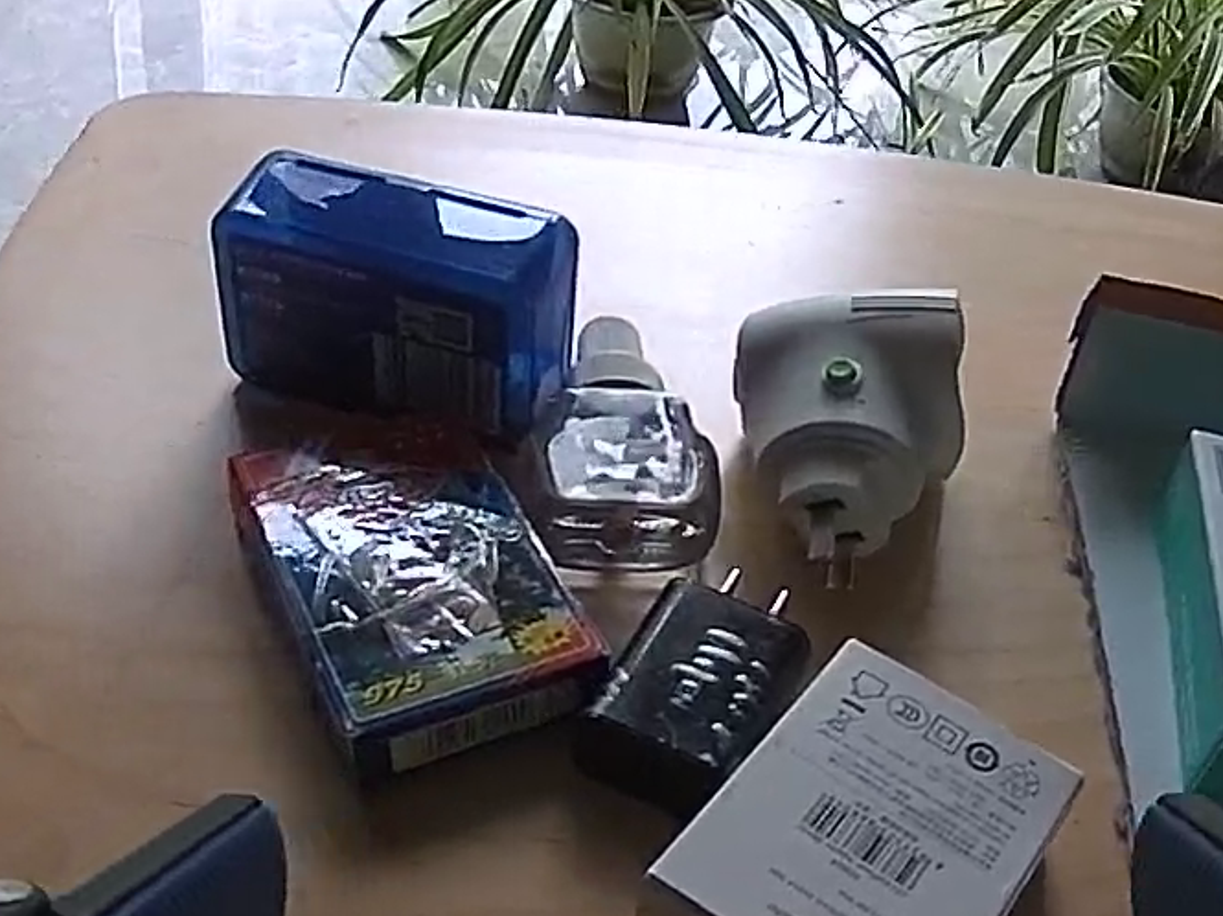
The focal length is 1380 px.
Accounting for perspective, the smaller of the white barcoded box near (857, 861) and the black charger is the black charger.
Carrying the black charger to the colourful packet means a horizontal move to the left in the frame.
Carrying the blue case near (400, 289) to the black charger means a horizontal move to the right in the frame.
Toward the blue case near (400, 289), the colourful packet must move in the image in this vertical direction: up.
